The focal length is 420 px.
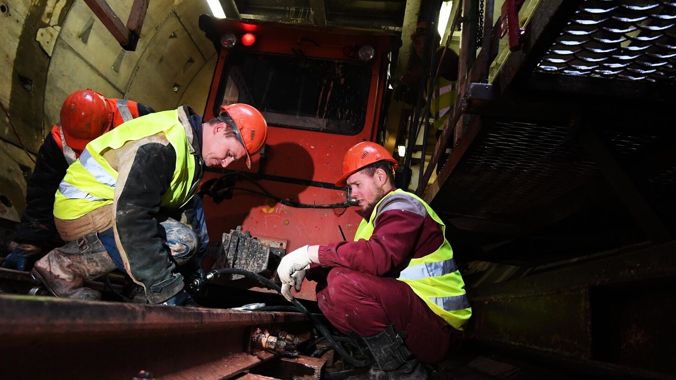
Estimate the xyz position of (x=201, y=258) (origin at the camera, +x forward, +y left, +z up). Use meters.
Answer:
(3.00, 0.99, -0.49)

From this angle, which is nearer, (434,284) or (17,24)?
(434,284)

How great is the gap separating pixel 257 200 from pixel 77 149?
4.55 ft

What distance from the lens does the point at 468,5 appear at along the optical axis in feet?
8.58

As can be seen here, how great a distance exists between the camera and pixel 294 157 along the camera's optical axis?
368cm

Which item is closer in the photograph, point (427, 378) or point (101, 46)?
point (427, 378)

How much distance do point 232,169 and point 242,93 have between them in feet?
2.66

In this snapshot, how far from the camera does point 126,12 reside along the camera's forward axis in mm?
4807

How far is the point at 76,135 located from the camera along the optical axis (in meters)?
2.82

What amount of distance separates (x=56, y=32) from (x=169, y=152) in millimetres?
3421

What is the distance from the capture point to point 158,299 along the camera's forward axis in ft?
6.78

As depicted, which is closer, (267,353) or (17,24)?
(267,353)

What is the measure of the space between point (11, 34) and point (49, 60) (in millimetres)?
475

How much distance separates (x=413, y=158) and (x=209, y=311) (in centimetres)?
644

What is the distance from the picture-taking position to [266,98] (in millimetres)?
3890

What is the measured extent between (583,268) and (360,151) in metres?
1.82

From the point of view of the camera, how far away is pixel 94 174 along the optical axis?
87.9 inches

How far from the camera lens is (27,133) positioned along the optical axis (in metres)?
4.17

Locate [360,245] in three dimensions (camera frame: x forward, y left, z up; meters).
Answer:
(2.37, -0.12, -0.31)

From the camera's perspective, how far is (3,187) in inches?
145

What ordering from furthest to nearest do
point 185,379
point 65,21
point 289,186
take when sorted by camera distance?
point 65,21
point 289,186
point 185,379

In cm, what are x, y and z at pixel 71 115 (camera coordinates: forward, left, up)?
(279, 184, 52)

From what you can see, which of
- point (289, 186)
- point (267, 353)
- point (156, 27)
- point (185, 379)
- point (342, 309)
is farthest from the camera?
point (156, 27)
